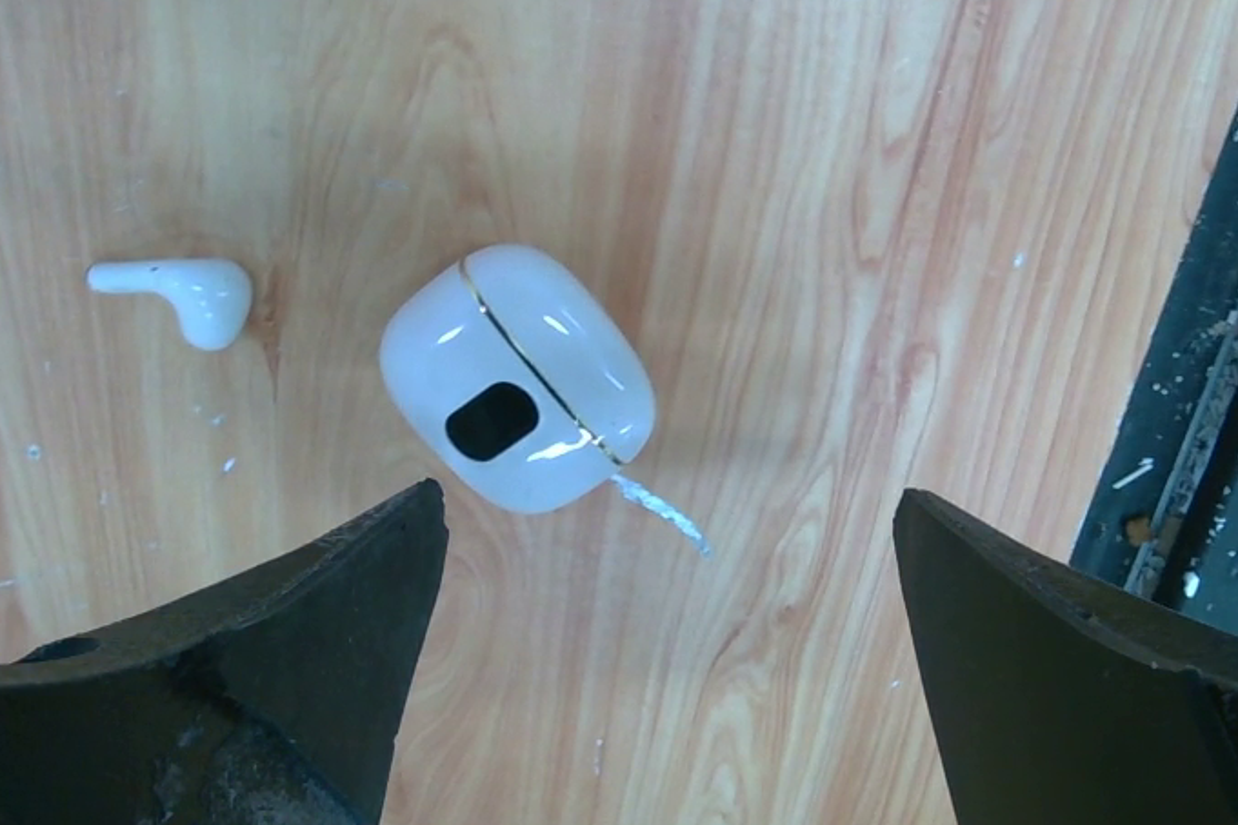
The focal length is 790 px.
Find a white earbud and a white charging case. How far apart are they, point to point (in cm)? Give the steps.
White earbud: at (206, 286), depth ≈ 14.9 cm
White charging case: at (517, 377), depth ≈ 15.0 cm
Difference across the image ≈ 6.2 cm
Depth difference = 15.0 - 14.9 = 0.1 cm
Distance = sqrt(difference across the image^2 + depth difference^2) = sqrt(6.2^2 + 0.1^2) = 6.2 cm
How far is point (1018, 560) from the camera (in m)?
0.107
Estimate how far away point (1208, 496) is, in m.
0.211
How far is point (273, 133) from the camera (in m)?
0.152
